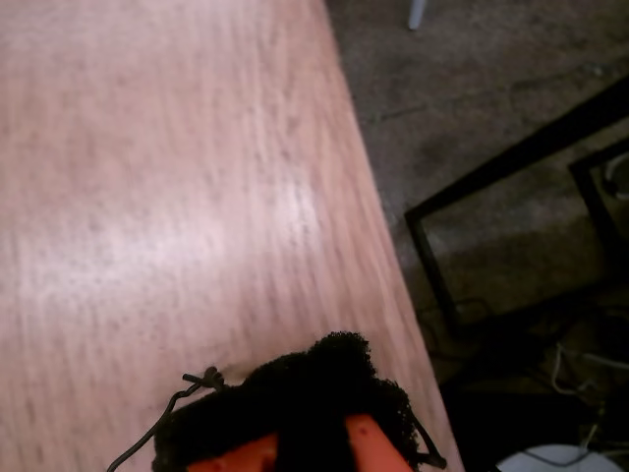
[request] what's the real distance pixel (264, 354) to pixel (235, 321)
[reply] About 0.012 metres.
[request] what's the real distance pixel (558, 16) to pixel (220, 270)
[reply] About 0.943 metres.
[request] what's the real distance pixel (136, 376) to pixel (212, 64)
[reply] About 0.089 metres.
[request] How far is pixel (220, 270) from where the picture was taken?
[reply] It's about 0.091 metres away.
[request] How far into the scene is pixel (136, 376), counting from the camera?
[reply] It's 0.089 metres away.
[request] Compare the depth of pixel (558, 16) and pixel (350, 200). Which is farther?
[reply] Pixel (558, 16) is more distant.
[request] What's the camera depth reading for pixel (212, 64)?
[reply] Roughly 0.097 metres.
